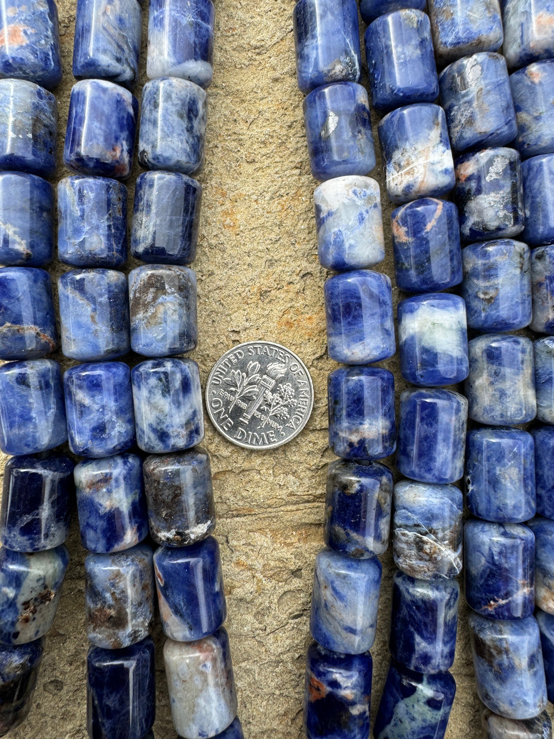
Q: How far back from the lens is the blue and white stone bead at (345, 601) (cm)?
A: The camera is 9.2 cm from the blue and white stone bead at (345, 601).
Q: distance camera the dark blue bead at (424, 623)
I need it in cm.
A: That's 9.3 cm.
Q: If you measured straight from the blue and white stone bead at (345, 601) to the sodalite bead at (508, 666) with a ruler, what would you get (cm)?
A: The distance is about 2.8 cm.
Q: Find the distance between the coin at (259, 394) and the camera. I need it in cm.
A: It's roughly 10.1 cm from the lens.
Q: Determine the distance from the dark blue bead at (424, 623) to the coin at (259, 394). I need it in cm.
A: Roughly 4.6 cm in a straight line.
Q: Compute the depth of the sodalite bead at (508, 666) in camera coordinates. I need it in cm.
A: About 9.2 cm from the camera.
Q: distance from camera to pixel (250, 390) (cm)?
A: It's roughly 10.1 cm from the lens.
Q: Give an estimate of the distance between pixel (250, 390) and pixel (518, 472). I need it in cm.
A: approx 4.6 cm
